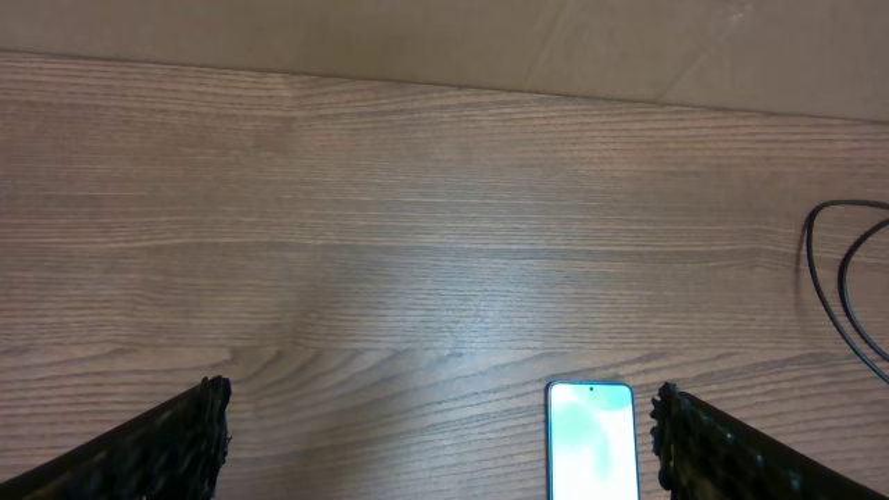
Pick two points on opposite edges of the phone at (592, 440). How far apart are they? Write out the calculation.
Actual span: about 7.5 cm
Edge pixels: (547, 440), (635, 440)
Apparent span = 635 - 547 = 88 px
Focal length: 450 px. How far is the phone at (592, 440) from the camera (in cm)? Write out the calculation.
Depth = focal length * actual span / apparent span = 450 * 7.5 / 88 = 38.4 cm
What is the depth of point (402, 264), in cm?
39.6
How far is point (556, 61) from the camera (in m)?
0.416
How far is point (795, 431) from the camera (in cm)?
40.5
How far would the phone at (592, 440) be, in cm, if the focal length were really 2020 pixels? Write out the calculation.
Depth = focal length * actual span / apparent span = 2020 * 7.5 / 88 = 172.2 cm
